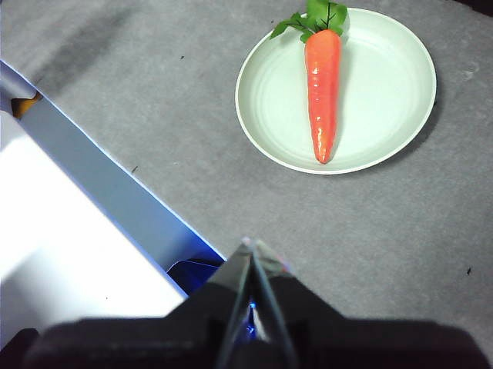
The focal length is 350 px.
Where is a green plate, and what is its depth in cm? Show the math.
Pixel: (385, 92)
Edge pixels: (241, 125), (433, 64)
Apparent size = √((433 − 241)² + (125 − 64)²) = 201 px
Actual size ≈ 19.7 cm
Depth = focal length × actual size / apparent size = 350 × 19.7 / 201 = 34.3 cm
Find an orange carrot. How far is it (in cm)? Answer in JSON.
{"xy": [323, 84], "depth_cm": 35.0}
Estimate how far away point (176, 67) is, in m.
0.443
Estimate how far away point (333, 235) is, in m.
0.329
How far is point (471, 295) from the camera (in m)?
0.288
